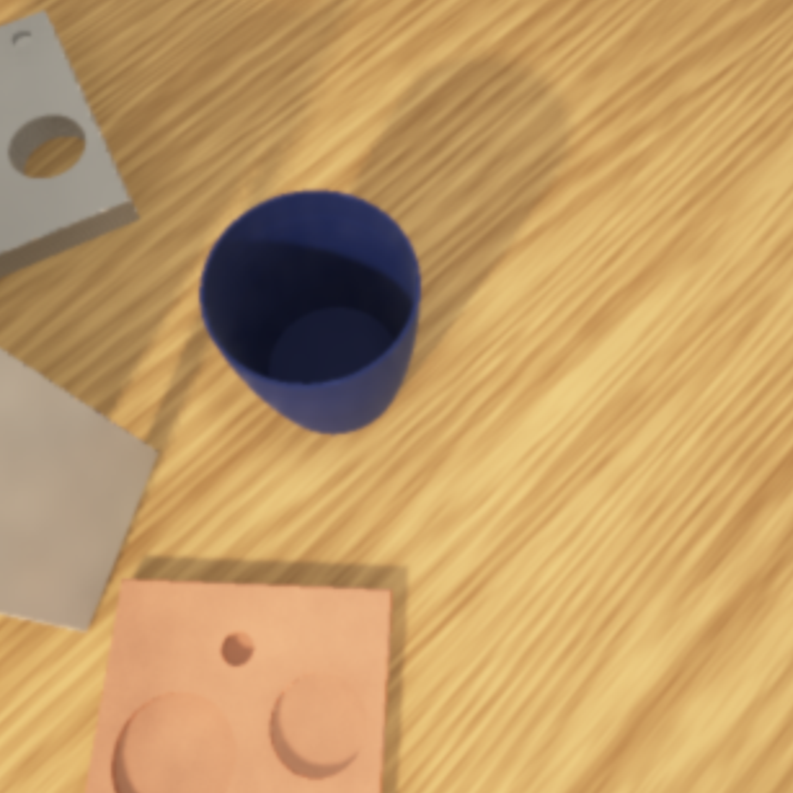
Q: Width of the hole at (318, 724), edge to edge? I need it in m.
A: 0.03
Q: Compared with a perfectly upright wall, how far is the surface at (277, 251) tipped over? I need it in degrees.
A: 5
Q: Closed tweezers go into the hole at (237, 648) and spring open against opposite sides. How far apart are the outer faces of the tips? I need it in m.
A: 0.01
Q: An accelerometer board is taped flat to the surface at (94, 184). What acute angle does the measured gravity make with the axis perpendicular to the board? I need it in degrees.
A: 0
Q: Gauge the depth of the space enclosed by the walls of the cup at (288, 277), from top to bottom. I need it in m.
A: 0.08
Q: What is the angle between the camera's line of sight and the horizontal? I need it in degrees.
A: 71
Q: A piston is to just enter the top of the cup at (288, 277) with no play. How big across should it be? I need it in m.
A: 0.07
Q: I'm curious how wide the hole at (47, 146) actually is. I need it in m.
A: 0.03
